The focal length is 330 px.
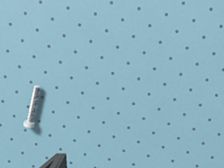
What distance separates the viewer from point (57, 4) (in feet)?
0.762

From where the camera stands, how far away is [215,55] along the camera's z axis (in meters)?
0.225

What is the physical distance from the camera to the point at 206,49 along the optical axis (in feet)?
0.739

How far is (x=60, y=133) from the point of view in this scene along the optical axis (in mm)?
253

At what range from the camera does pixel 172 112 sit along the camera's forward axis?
23.8cm

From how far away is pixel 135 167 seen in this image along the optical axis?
25.1cm

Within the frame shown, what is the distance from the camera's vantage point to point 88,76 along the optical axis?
0.241m

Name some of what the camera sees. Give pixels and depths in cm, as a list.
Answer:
- bolt (32, 108): 24.6 cm

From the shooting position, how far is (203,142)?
240 millimetres
